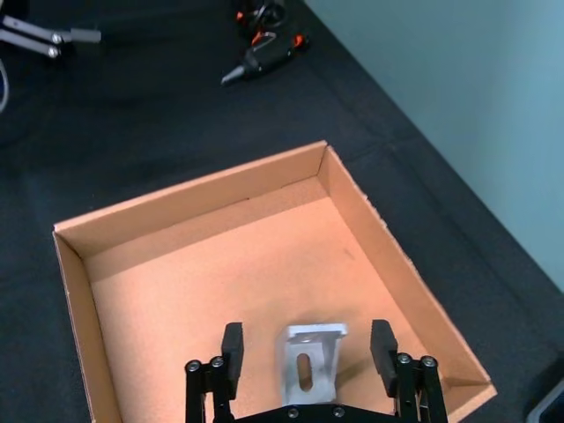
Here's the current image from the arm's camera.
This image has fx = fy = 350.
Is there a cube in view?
no
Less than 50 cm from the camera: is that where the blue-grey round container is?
I can't spot any blue-grey round container.
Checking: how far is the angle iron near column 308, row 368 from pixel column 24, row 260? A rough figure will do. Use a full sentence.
Going straight from the angle iron near column 308, row 368 to pixel column 24, row 260 covers 21 cm.
